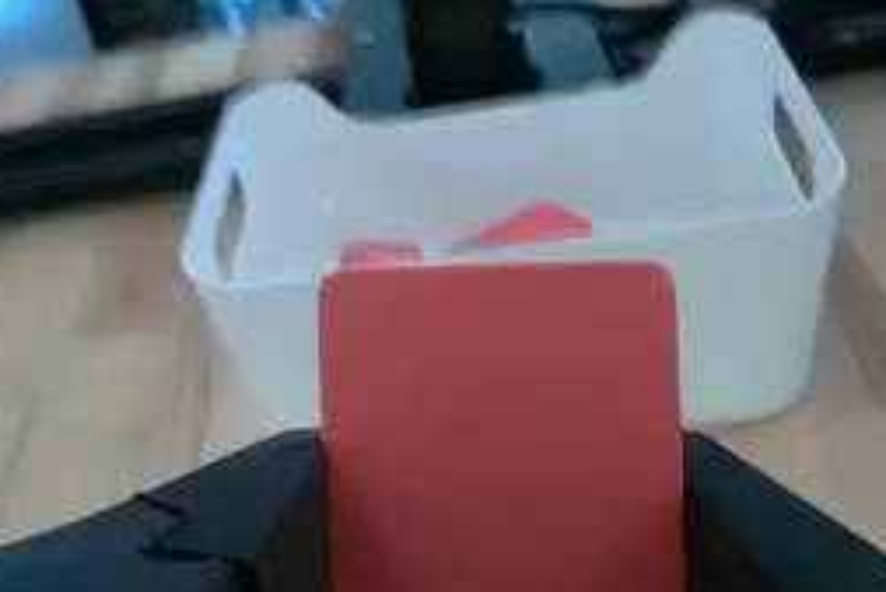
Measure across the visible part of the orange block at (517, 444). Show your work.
Actual size ≈ 2.9 cm
Edge pixels: (327, 449), (680, 440)
Size in the image = √((680 - 327)² + (449 - 440)²) = 353 px
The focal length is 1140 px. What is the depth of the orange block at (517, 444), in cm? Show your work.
Distance from the camera = focal length · actual size / size in the image = 1140 · 2.9 / 353 = 9.4 cm
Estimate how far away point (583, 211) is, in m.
0.44
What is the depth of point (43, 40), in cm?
306.0
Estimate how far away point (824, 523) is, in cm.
8.5
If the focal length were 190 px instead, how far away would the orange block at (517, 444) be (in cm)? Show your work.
Distance from the camera = focal length · actual size / size in the image = 190 · 2.9 / 353 = 1.6 cm
